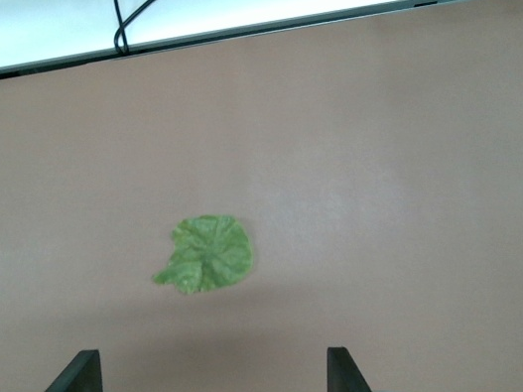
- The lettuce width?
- Approximately 112 millimetres.
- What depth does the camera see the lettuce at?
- Approximately 536 millimetres.
